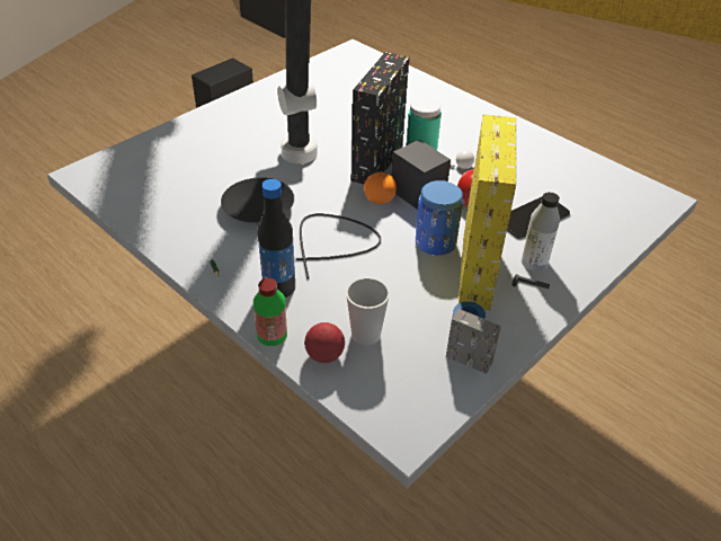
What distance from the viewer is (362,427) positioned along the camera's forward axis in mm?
1108

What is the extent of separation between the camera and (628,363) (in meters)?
2.305

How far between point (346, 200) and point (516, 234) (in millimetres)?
356

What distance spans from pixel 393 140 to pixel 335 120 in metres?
0.222

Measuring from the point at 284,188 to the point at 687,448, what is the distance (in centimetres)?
141.1

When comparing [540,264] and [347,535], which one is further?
[347,535]

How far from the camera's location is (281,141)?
161.5cm

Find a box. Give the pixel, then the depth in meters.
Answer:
(418, 169), 1.437 meters

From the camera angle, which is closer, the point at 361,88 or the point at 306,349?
the point at 306,349

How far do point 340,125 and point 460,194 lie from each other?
0.498m

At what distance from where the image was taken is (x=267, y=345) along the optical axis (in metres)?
1.222

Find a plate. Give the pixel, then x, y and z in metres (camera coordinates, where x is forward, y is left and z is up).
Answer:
(250, 200), at (1.504, 0.227, 0.146)

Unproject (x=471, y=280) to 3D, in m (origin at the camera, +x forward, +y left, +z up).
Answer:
(1.252, -0.191, -0.016)

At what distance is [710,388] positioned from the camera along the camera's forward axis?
2.240 m

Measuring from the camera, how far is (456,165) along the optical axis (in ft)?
5.313

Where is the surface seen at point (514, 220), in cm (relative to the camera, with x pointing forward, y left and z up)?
(146.9, -31.1, 10.2)

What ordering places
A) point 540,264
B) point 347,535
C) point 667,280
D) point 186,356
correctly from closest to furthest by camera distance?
point 540,264, point 347,535, point 186,356, point 667,280

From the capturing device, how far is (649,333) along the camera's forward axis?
7.881ft

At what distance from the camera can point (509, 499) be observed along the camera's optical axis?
195.0 cm

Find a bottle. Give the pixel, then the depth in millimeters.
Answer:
(269, 313), 1169 millimeters
